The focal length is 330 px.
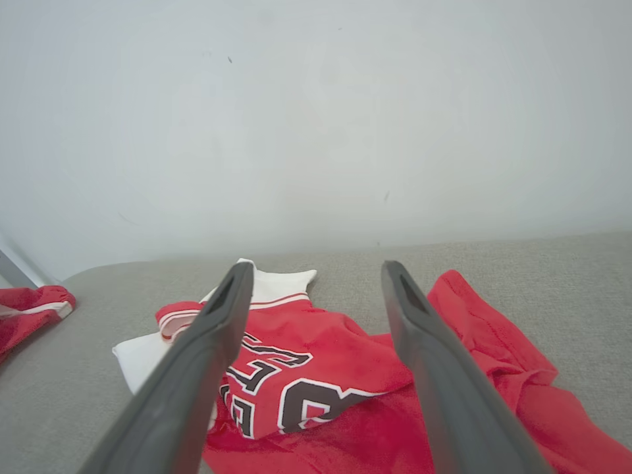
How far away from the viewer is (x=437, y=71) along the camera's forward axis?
0.383m

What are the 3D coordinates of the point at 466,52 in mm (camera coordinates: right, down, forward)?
(175, -216, 364)

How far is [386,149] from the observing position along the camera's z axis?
457 mm

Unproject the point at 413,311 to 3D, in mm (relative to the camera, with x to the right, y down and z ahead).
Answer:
(26, 20, 85)

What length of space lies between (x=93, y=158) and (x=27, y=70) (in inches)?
6.82

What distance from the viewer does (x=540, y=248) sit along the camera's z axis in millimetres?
332

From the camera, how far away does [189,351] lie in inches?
2.91

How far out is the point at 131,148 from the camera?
58.4 cm

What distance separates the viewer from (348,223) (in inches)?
21.71

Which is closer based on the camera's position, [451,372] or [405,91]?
[451,372]

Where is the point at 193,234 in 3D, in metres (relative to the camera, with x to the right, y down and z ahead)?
(-0.254, -0.006, 0.672)

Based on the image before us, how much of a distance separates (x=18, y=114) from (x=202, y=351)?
2.667 feet

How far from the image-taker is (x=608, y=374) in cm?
20.6

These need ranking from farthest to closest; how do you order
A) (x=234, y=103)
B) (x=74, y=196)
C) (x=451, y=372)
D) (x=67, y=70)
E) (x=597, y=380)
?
(x=74, y=196)
(x=67, y=70)
(x=234, y=103)
(x=597, y=380)
(x=451, y=372)

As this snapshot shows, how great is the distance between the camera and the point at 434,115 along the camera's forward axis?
0.414 meters

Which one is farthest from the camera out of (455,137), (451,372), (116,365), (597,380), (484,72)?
(455,137)

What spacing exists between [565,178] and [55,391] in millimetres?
653

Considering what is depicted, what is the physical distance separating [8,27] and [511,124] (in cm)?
78.5

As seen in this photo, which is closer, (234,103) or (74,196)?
(234,103)

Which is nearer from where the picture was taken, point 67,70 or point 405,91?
point 405,91

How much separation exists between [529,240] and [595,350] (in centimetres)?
16.0

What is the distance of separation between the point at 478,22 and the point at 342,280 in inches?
12.84

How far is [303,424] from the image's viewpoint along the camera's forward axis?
0.686 feet
